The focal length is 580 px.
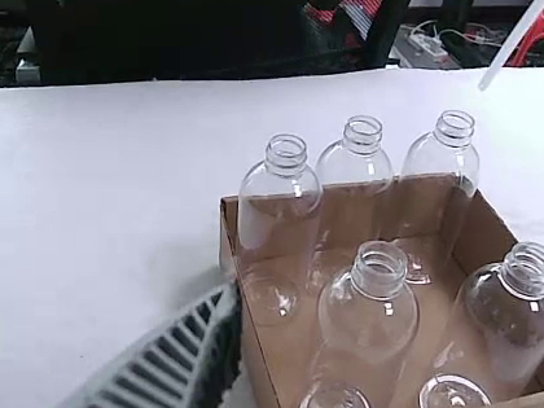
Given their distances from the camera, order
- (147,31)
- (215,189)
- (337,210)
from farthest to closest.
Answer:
(147,31)
(215,189)
(337,210)

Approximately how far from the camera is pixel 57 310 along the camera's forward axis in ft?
1.117

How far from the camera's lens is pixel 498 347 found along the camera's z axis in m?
0.244

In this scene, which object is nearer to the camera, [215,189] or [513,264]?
[513,264]

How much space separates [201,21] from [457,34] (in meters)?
2.045

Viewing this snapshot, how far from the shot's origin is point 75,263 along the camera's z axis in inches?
14.42

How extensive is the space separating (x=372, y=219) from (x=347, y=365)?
11.2 cm

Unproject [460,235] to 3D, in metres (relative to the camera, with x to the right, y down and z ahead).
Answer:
(0.117, 0.019, 0.362)

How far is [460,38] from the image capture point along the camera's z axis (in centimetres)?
241.8

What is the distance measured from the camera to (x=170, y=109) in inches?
19.78

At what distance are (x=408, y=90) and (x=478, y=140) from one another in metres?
0.094

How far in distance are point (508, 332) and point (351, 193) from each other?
10.6cm

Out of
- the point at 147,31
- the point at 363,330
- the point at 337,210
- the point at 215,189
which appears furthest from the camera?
the point at 147,31

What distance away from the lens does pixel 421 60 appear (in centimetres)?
224.5

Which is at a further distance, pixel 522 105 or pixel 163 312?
pixel 522 105

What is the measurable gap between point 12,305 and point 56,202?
86 millimetres

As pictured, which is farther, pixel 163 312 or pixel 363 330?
pixel 163 312

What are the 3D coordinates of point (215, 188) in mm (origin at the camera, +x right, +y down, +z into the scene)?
(-42, -12, 432)

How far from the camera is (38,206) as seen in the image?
1.319 feet

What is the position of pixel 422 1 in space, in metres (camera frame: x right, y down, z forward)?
(0.675, -0.904, 2.559)

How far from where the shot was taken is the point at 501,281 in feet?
0.771

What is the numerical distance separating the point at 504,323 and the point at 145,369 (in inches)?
7.13

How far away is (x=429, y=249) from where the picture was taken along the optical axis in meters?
0.367
